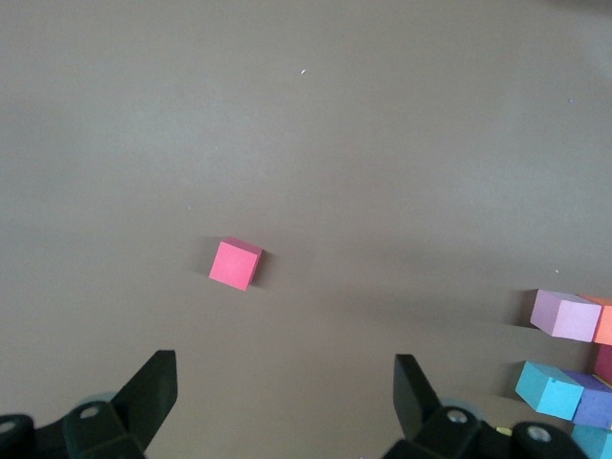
[INFO] the pink block at (236,258) z-depth: 55.4 cm.
[INFO] the pink block at (236,258) left or right of hand: Left.
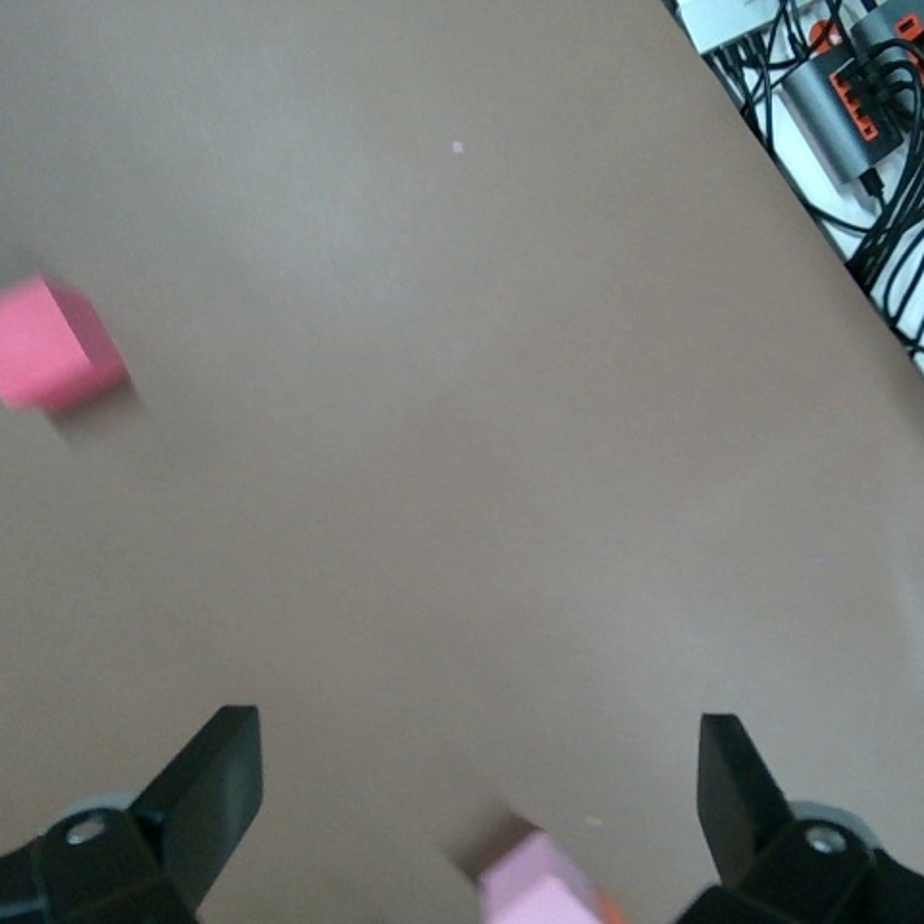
[INFO] the pink block at (41,341) z-depth: 46.8 cm.
[INFO] the pink block at (41,341) left or right of hand: Left.
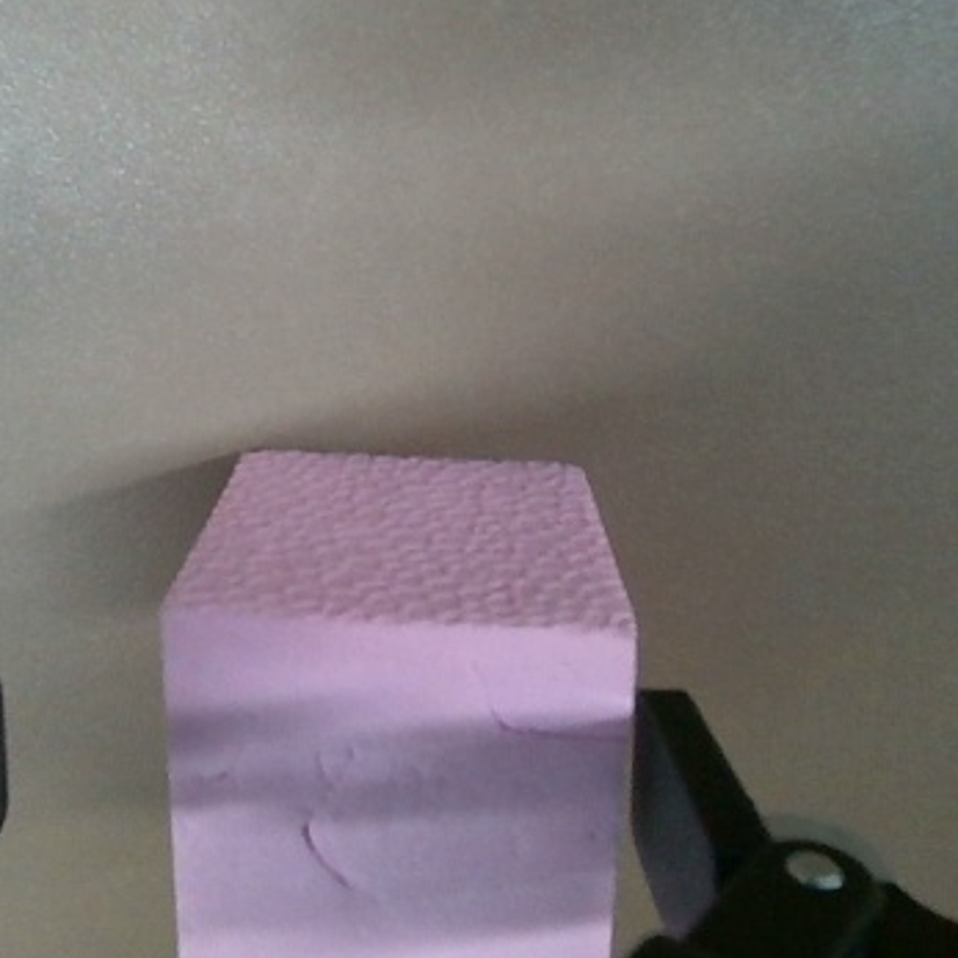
[INFO] the pink block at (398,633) z-depth: 13.4 cm.
[INFO] the pink block left or right of hand: Right.
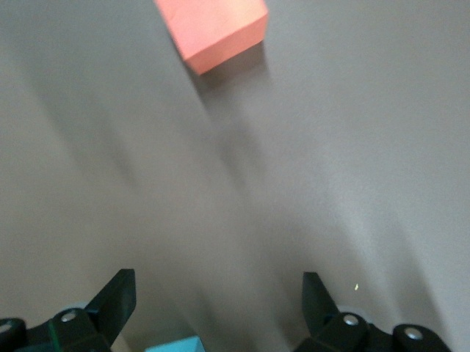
[INFO] the matte light blue block at (194,341) z-depth: 27.7 cm.
[INFO] the matte light blue block at (194,341) left or right of hand: Left.
